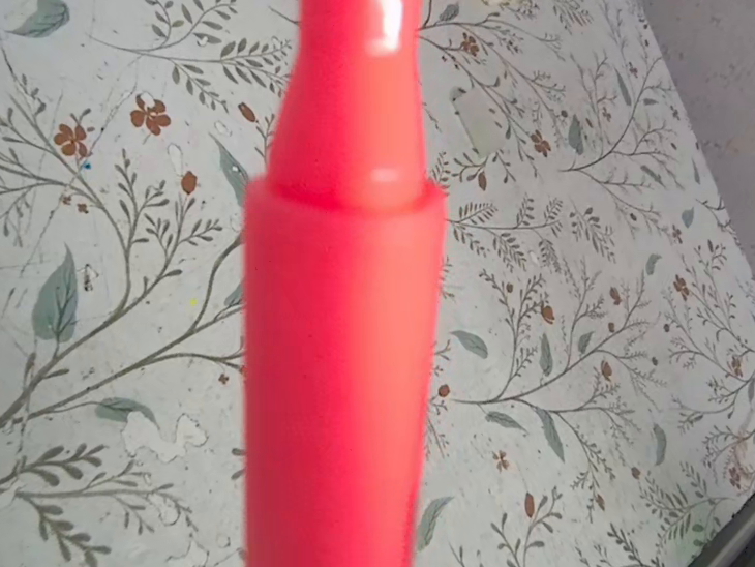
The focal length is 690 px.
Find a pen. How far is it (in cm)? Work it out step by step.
Position in the image: (342, 207)
Opposite edges: (244, 326), (434, 326)
Size in the image = 434 − 244 = 190 px
Actual size ≈ 1.4 cm
Depth = focal length × actual size ÷ size in the image = 690 × 1.4 ÷ 190 = 5.1 cm
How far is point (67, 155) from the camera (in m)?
0.250
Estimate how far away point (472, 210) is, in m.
0.388
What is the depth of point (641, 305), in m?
0.471
